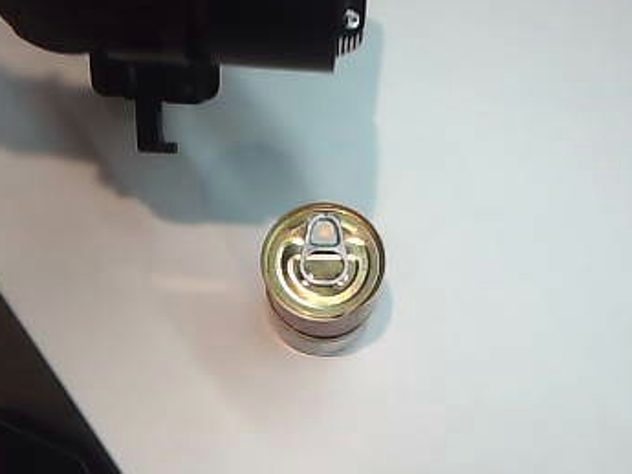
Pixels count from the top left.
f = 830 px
Input: Estimate the true distance between pixel (141, 147) and pixel (396, 423).
1) 18.2cm 2) 8.9cm 3) 37.1cm
Output: 1) 18.2cm
Input: What depth does the camera see pixel (316, 169) at?
1) 45.2cm 2) 83.9cm
Output: 1) 45.2cm
Input: Any idea how far pixel (195, 163) is from pixel (316, 169)?
1) 11.3cm 2) 6.5cm
Output: 2) 6.5cm
Input: Depth of pixel (141, 147) from the viewer?
1) 56.8cm 2) 39.6cm
Output: 2) 39.6cm
Input: How far does pixel (195, 163) lie from the point of view of this shot?
1) 148.9cm 2) 45.0cm 3) 81.9cm
Output: 2) 45.0cm
Input: Range to pixel (110, 279)?
1) 81.6cm 2) 42.7cm
Output: 2) 42.7cm
